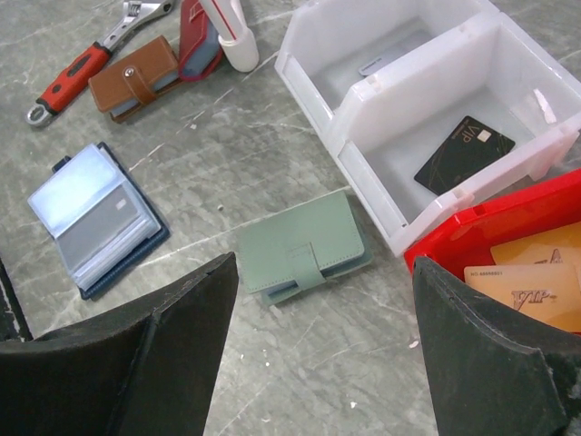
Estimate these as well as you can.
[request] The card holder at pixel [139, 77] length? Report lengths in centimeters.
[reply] 10.7
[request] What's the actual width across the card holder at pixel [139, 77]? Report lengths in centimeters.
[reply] 6.4
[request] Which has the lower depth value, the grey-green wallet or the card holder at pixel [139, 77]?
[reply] grey-green wallet
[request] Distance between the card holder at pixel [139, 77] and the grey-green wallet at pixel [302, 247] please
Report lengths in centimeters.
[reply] 29.5
